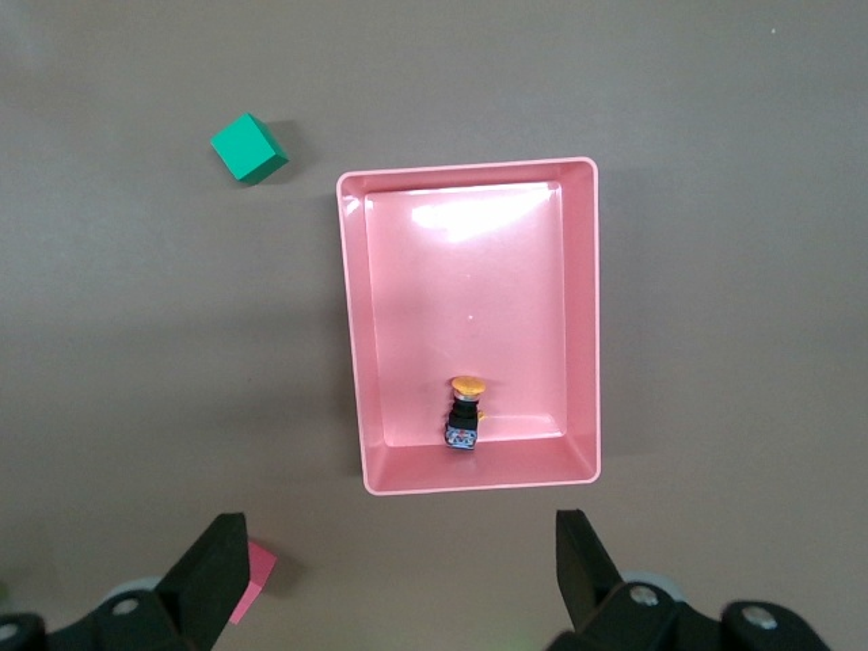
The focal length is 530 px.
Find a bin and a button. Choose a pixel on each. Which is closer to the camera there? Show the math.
Bin: pixel (585, 312), depth ~ 53.6 cm
Button: pixel (464, 411), depth ~ 59.8 cm
Compare the depths: 53.6 < 59.8
Closer to the camera: bin
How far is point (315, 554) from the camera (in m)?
0.66
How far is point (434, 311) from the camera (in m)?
0.60
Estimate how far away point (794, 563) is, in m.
0.66
